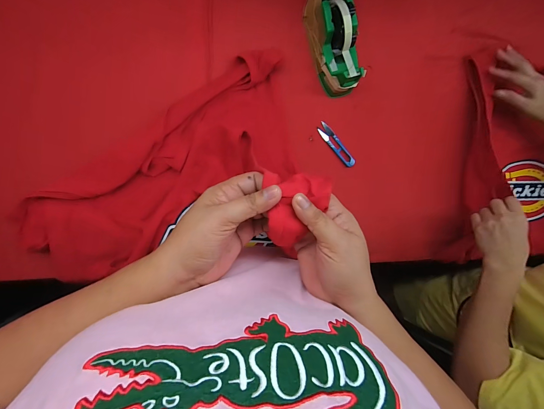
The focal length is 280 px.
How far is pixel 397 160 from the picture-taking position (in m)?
0.557

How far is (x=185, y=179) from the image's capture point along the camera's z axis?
1.727 feet

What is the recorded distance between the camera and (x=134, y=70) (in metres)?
0.546

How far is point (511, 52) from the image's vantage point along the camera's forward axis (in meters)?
0.543

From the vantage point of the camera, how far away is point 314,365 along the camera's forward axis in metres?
0.193

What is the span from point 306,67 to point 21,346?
0.556 meters

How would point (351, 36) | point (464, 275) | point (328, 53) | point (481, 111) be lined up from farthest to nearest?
point (464, 275), point (481, 111), point (328, 53), point (351, 36)

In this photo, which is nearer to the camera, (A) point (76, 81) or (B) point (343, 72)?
(B) point (343, 72)

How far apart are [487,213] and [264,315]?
476 millimetres

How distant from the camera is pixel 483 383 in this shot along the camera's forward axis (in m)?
0.431

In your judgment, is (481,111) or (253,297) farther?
(481,111)

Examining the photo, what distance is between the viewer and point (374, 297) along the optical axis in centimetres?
28.6

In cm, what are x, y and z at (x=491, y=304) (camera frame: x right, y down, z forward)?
(36.2, 16.5, 45.8)

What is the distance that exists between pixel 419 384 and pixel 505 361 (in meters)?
0.334

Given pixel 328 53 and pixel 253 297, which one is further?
pixel 328 53

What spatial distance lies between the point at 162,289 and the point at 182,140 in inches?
12.41

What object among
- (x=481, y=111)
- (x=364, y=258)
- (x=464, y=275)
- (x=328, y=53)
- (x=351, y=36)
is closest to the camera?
(x=364, y=258)

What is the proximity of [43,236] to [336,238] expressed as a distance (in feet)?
1.620

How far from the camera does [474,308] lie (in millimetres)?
474

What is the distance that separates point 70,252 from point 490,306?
0.708 m

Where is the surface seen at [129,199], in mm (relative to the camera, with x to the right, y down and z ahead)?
(-258, -10, 506)

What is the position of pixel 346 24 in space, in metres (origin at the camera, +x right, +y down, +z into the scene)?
(0.121, -0.290, 0.450)

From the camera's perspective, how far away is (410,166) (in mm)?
559
